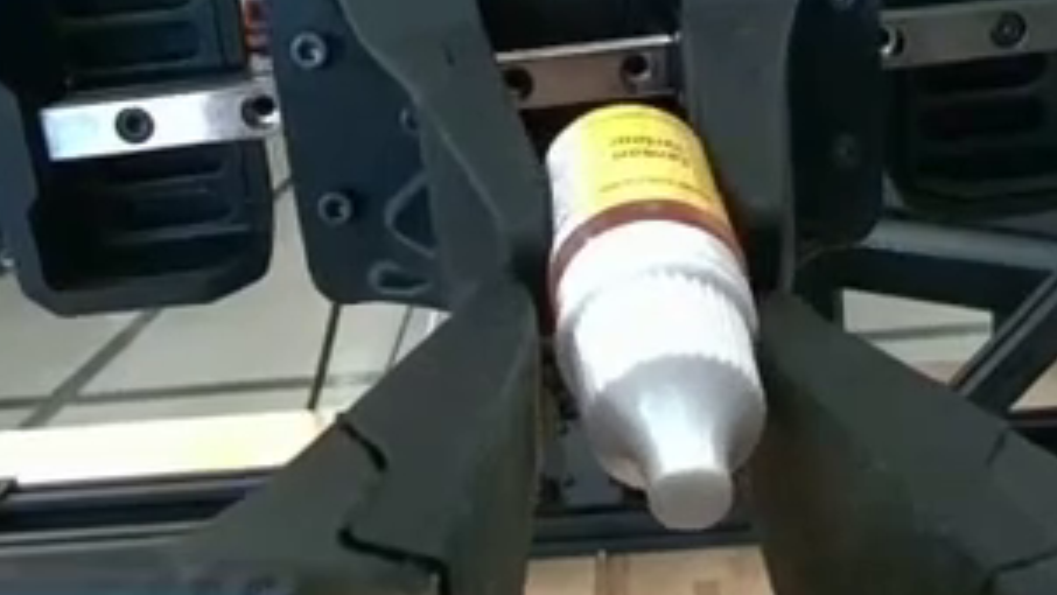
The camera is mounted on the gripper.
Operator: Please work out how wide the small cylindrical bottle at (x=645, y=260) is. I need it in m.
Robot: 0.016 meters.
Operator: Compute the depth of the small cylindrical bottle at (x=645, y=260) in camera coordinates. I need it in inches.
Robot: 3.7 inches.
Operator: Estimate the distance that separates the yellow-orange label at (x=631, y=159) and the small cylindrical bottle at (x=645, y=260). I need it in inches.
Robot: 0.7 inches.
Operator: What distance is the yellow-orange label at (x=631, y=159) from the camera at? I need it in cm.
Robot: 10.8 centimeters.
